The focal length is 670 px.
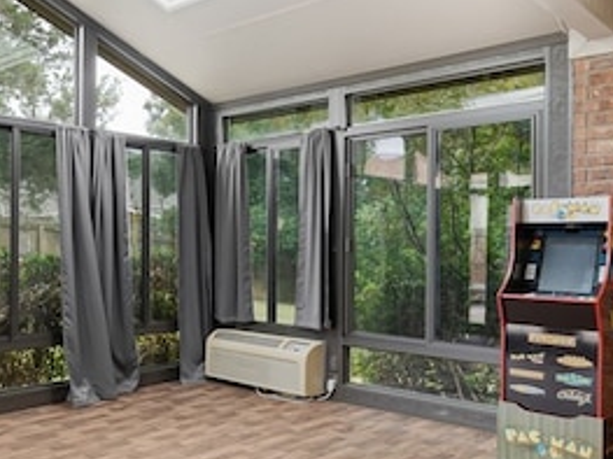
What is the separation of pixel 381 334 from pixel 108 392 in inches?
83.6

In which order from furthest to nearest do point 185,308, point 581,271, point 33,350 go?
point 185,308
point 33,350
point 581,271

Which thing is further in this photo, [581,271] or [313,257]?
[313,257]

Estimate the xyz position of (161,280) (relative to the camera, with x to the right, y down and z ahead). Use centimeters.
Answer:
(-129, 45, 577)

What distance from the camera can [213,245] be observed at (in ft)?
19.9

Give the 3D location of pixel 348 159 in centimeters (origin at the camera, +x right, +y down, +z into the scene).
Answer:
(28, -55, 537)

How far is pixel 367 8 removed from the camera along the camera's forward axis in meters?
4.47

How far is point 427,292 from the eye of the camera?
5.00 metres

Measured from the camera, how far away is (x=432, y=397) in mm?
5024

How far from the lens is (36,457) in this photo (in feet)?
11.8

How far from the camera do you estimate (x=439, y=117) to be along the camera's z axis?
496 centimetres

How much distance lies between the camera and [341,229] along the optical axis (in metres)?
5.37

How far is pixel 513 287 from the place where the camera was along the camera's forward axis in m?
4.14

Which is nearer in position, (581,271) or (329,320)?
(581,271)

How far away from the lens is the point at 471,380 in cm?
496

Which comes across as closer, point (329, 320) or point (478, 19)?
point (478, 19)

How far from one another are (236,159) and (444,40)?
1.99m

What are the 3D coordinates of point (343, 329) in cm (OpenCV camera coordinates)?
(24, 78, 541)

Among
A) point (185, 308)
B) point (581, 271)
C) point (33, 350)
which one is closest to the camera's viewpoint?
point (581, 271)

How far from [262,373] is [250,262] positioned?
99 centimetres

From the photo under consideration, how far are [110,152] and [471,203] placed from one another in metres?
2.68

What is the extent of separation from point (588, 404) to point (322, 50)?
2.82m

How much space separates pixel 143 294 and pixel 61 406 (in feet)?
3.98
